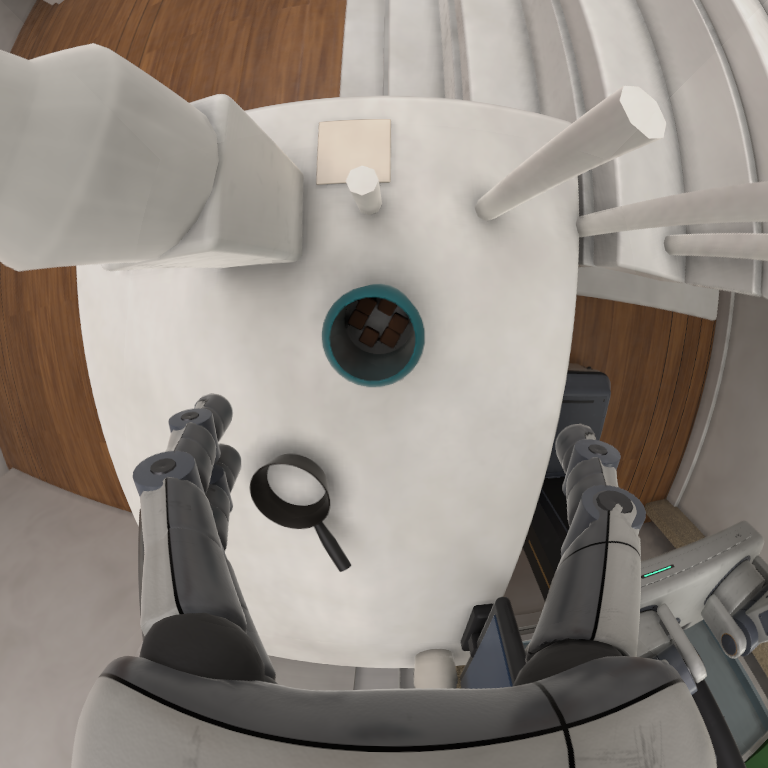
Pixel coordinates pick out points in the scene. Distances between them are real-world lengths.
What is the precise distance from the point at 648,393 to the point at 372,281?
1.547 meters

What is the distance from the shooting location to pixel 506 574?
53.9 cm

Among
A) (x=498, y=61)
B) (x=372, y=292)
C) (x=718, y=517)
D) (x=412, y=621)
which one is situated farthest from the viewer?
(x=718, y=517)

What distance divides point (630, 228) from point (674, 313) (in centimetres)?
140.6

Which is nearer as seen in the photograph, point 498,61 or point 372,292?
point 372,292

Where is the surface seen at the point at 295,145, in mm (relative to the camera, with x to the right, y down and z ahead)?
(-111, -298, 329)

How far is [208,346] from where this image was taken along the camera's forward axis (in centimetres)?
41.3

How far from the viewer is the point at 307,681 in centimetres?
73.5

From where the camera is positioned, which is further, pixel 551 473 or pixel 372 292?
pixel 551 473

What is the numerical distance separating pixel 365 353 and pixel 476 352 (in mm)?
140

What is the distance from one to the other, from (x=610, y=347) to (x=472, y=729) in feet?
4.968

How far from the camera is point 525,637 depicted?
0.924 m

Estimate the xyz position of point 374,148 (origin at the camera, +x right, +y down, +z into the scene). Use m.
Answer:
(-0.011, -0.282, 0.328)

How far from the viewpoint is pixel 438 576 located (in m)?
0.538

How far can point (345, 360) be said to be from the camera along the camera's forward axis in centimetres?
33.0

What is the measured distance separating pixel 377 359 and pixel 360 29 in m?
1.194

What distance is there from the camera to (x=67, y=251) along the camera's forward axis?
0.095 metres

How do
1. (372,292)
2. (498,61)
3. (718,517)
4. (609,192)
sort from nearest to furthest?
1. (372,292)
2. (609,192)
3. (498,61)
4. (718,517)

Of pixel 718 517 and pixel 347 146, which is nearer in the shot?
pixel 347 146

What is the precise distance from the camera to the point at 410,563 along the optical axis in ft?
1.728

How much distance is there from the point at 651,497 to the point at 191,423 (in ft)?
7.288

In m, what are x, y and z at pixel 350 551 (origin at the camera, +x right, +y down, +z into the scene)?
(-0.058, 0.289, 0.520)

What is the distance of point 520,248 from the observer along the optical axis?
365 millimetres
